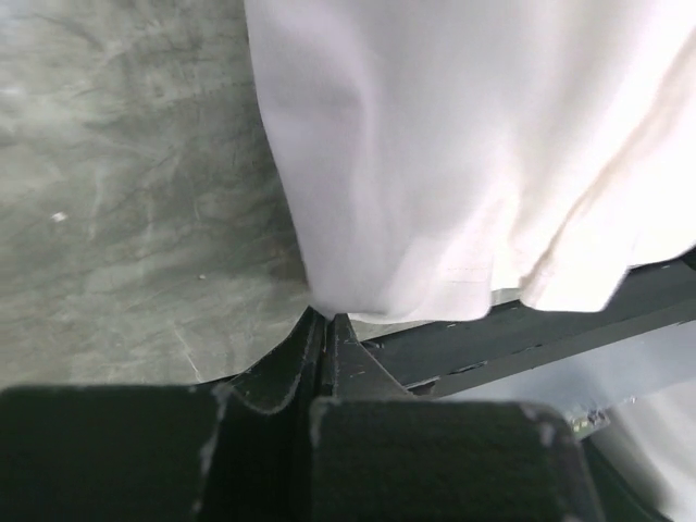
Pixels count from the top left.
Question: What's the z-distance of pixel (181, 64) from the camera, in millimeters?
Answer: Approximately 84 mm

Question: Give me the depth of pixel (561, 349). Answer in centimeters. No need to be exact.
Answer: Approximately 32 cm

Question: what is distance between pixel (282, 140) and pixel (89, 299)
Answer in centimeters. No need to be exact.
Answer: Approximately 8 cm

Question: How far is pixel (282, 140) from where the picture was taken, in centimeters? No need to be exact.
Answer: Approximately 10 cm

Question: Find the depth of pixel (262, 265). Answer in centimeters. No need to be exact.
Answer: Approximately 14 cm

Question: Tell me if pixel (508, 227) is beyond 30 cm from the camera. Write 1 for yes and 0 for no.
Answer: 0

